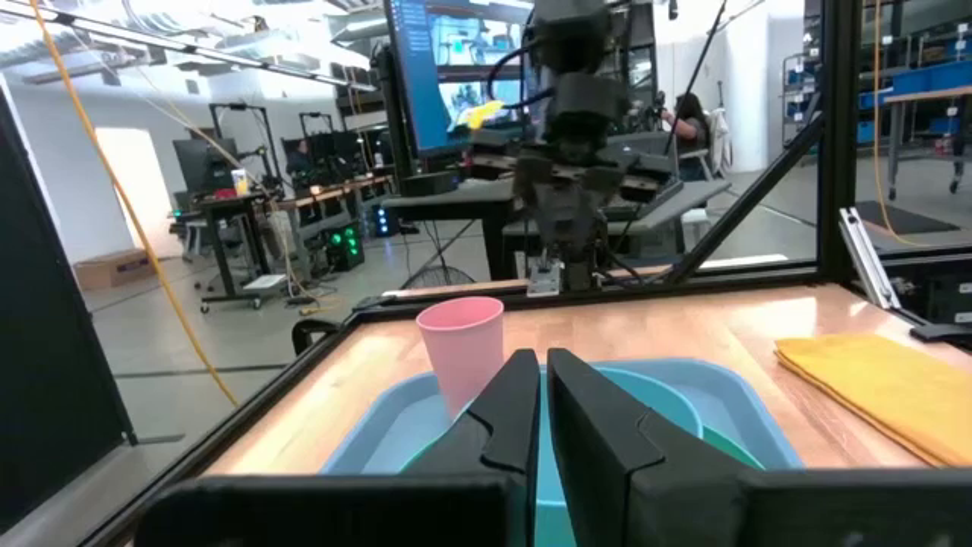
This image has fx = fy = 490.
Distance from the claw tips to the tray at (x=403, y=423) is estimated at 43.7 centimetres.
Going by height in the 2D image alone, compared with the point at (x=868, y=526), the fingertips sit higher.
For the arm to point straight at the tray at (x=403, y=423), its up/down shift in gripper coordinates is 26.2 centimetres down.
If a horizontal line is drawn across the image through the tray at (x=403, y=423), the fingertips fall above it.
